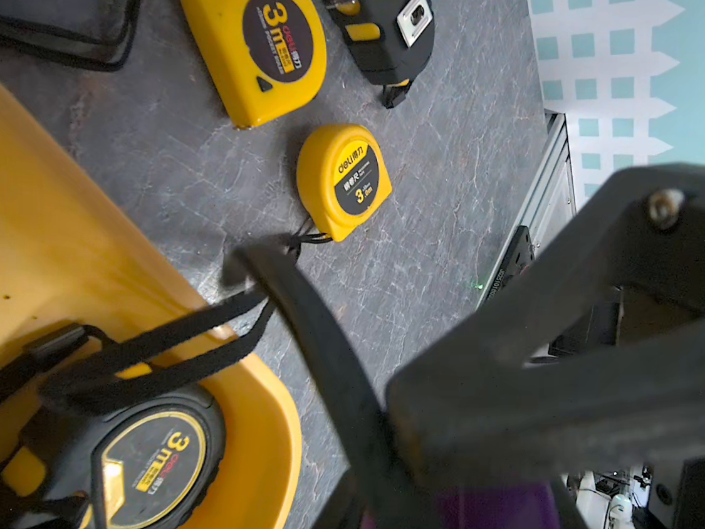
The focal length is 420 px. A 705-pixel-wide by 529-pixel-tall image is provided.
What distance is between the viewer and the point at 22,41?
0.531ft

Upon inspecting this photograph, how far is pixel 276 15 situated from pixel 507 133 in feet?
1.10

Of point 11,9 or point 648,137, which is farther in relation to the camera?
point 648,137

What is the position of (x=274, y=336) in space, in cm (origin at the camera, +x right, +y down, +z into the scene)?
(-4.1, 3.8, 25.4)

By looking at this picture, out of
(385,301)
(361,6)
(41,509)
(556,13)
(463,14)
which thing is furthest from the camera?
(556,13)

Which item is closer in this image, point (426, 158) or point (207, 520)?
point (207, 520)

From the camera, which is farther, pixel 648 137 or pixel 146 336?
pixel 648 137

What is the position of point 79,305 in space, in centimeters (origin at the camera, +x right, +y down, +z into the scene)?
(-9.7, 1.4, 18.1)

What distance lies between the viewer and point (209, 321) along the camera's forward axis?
0.15 m

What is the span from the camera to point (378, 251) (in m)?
0.31

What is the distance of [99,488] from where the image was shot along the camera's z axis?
0.525 feet

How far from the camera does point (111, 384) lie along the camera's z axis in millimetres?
154

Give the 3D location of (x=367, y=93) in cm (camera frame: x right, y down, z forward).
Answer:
(1.2, -10.7, 28.3)

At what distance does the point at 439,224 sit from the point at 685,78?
35.9cm

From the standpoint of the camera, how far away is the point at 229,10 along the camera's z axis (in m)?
0.19

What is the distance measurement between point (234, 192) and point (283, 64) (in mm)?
62

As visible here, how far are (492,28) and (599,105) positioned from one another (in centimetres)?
21.5

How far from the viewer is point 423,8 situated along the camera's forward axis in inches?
10.18

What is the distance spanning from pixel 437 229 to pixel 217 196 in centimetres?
20.5

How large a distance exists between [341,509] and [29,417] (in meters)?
0.14

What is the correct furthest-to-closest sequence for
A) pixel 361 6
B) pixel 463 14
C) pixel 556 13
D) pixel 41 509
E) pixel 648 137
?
pixel 648 137 > pixel 556 13 > pixel 463 14 > pixel 361 6 > pixel 41 509

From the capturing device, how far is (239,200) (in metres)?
0.23

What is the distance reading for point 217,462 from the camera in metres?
0.19
